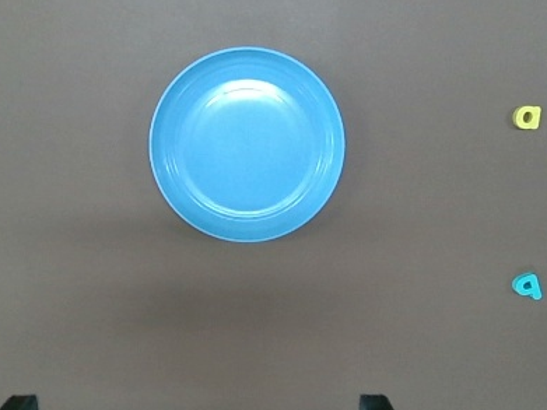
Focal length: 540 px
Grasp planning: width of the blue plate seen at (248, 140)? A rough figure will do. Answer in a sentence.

It's about 20 centimetres across.

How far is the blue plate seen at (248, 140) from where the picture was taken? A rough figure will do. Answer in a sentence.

It's roughly 57 centimetres from the lens.

